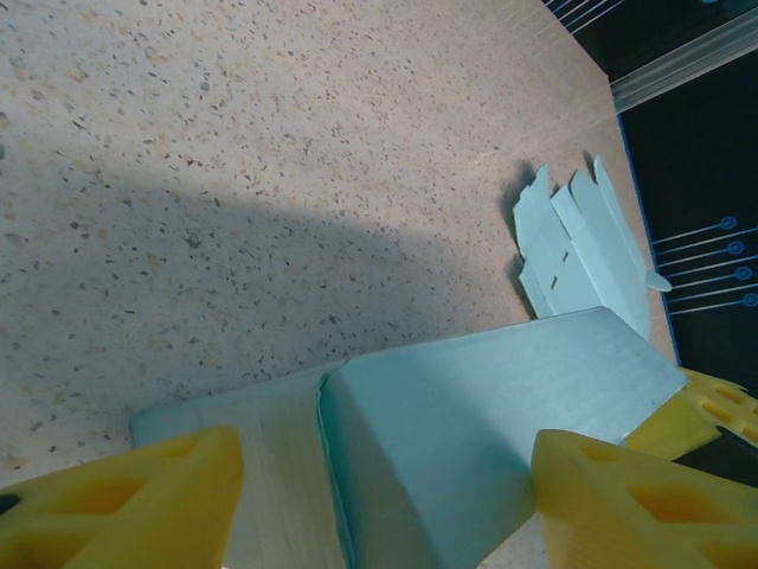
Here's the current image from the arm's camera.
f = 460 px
To be at the flat paper sheets seen at (586, 249), must the paper box seen at (498, 428) go farther from the camera or closer to it?

Farther.

Keeping the paper box seen at (498, 428) still, would the gripper need to go left to be in line with it?

No.

Would the gripper be moving away from the flat paper sheets seen at (586, 249) if it shifted to the right?

No.

Picture-wise, does getting the paper box seen at (498, 428) to the flat paper sheets seen at (586, 249) require moving it down or up?

Up.

